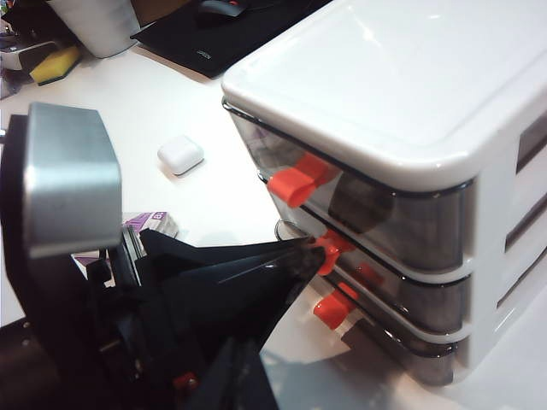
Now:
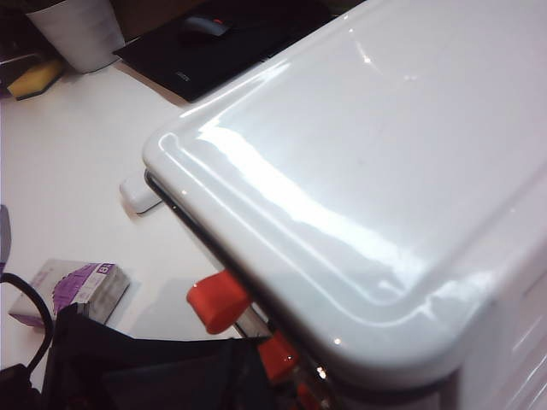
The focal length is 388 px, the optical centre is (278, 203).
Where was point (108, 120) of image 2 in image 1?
[134, 99]
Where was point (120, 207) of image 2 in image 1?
[158, 171]
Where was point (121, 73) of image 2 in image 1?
[139, 56]
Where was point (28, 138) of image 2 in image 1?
hidden
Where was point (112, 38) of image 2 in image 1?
[128, 24]
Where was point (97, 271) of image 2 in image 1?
[152, 217]
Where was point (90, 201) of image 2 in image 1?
[129, 168]
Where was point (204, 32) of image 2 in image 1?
[220, 14]
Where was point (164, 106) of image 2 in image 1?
[187, 83]
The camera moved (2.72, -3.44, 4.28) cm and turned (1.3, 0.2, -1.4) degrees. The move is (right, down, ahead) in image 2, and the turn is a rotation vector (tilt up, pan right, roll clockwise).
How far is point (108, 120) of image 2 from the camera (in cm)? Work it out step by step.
In image 1: (134, 99)
Lens distortion: small
Without the rotation = (134, 99) rotated by (-1.3, -0.2, 1.4) degrees = (136, 105)
Disparity in x = 136 - 108 = 28 px
Pixels from centre = 136 - 278 = -142 px
Depth = (focal length × move right - pixels from centre × move ahead) / disparity = (388 × 2.72 - (-142) × 4.28) / 28 = (1055.36 - (-607.76)) / 28 = 1663.12 / 28 = 59.4 cm
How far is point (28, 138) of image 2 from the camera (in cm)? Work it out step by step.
In image 1: hidden, so can't triangulate
Depth by eye ≈ 63.4 cm
